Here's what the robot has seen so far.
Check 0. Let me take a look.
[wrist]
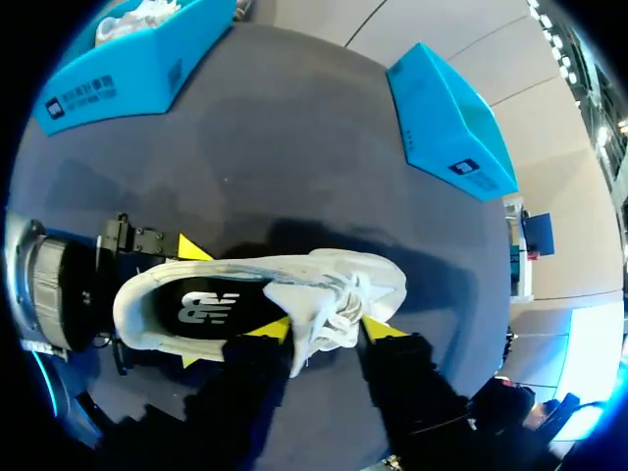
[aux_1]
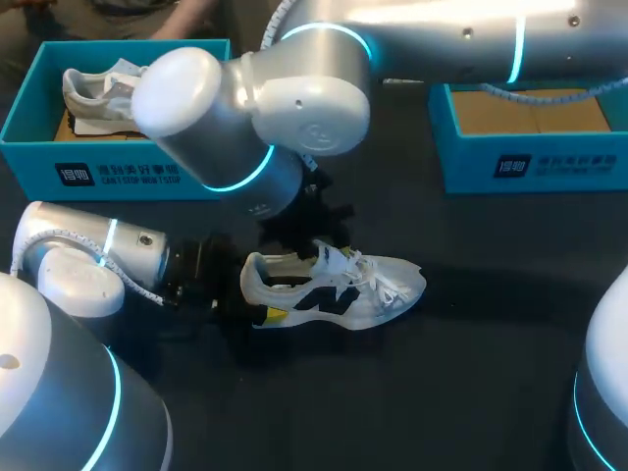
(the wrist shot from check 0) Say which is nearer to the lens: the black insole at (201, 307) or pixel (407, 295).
The black insole at (201, 307).
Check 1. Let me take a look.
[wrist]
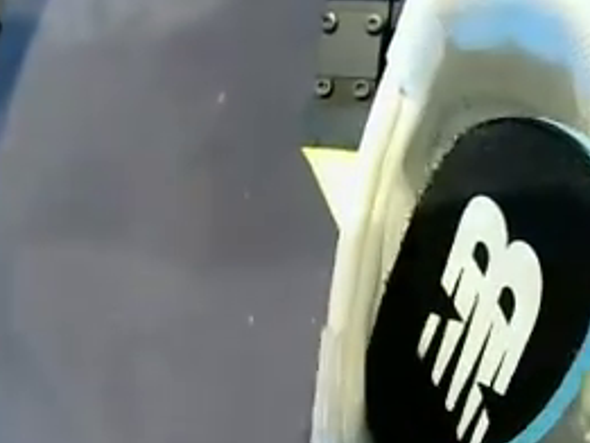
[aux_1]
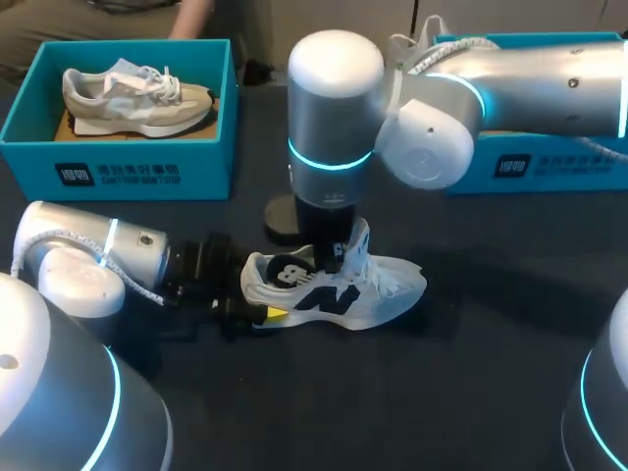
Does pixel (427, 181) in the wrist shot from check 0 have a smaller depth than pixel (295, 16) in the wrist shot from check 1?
No.
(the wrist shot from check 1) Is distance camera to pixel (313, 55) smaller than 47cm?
Yes.
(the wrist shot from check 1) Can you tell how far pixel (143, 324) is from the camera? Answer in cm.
Approx. 22.9cm.
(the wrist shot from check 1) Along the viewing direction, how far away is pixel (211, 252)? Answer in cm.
Approx. 21.8cm.
